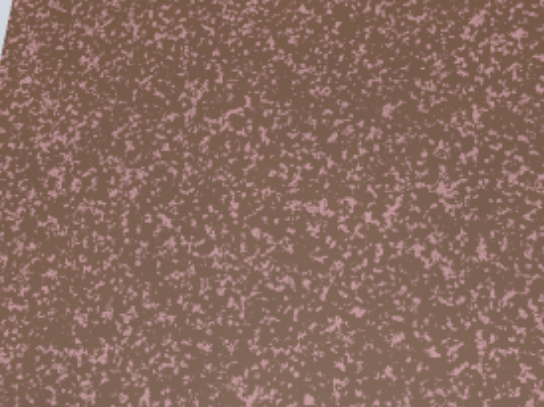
Is the surface at (x=128, y=143) further away from the camera than the surface at (x=517, y=340)?
Yes

depth from camera for the surface at (x=302, y=282)
Measure in centimetres.
42.1 centimetres

Guess how far the surface at (x=346, y=66) is from the lens. Measure in centimetres.
45.7 centimetres

